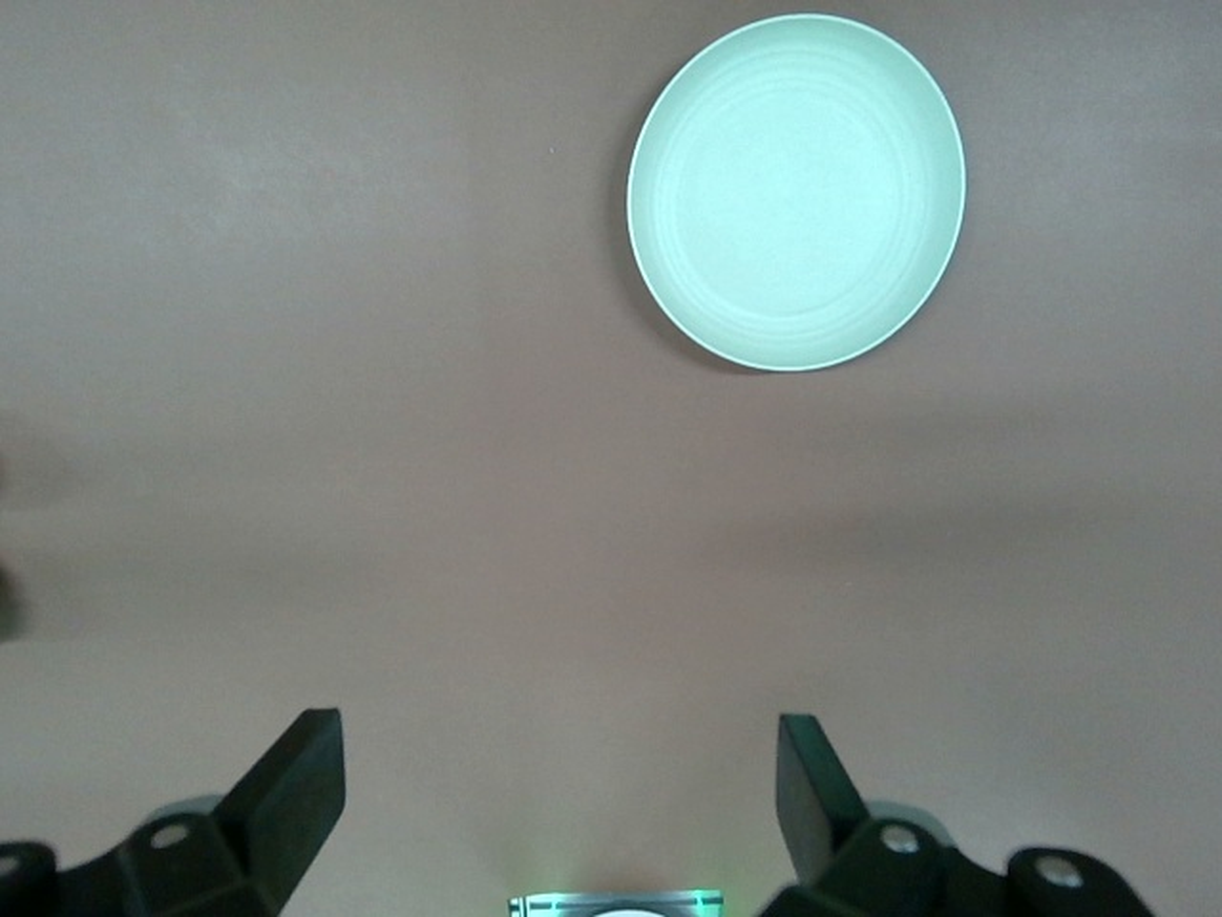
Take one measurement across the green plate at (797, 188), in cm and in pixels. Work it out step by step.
Actual span ~ 22.9 cm
Edge pixels: (627, 192), (965, 192)
Apparent span = 965 - 627 = 338 px
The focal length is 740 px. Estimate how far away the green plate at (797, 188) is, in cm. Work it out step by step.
Distance from the camera = focal length * actual span / apparent span = 740 * 22.9 / 338 = 50.1 cm
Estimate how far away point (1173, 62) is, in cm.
49.3
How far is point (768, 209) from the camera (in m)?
0.51
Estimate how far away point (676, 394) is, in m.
0.55
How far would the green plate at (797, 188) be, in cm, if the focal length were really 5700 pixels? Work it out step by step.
Distance from the camera = focal length * actual span / apparent span = 5700 * 22.9 / 338 = 386.2 cm
